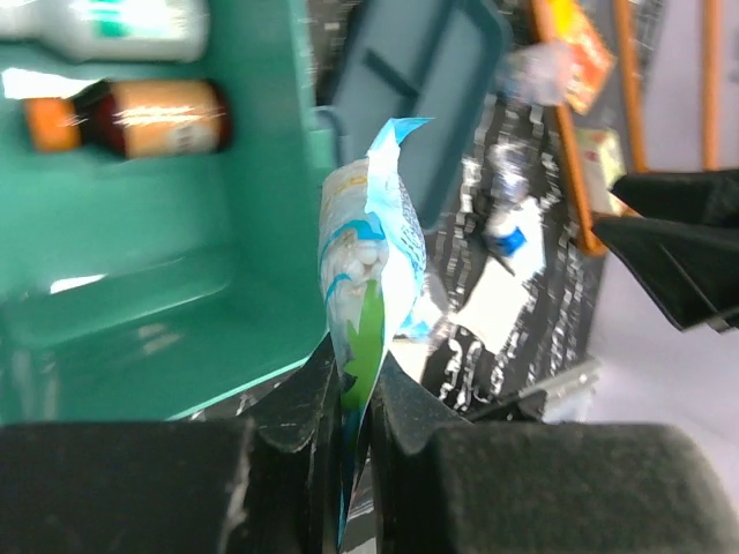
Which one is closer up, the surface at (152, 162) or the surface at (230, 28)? The nearer one is the surface at (230, 28).
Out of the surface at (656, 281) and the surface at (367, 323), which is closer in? Should be the surface at (367, 323).
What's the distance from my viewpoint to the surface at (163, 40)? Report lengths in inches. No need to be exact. It's about 9 in away.
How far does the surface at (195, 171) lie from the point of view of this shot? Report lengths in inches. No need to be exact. Its depth is about 12 in.
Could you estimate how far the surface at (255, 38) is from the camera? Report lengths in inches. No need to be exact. About 9 in.
